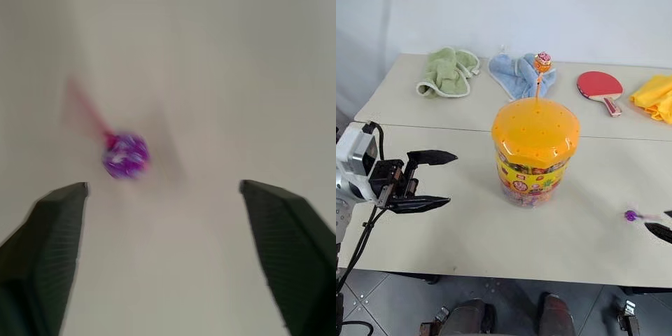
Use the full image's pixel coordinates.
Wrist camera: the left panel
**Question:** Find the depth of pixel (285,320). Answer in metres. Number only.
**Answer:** 0.073

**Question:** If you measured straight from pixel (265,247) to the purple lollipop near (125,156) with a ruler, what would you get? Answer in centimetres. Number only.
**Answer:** 8.2

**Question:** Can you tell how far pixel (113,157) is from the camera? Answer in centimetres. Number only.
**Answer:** 14.0

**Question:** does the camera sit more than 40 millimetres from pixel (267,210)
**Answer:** yes

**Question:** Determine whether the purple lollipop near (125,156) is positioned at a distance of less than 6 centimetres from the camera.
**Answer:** no

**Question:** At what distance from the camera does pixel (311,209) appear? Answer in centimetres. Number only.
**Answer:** 7.4

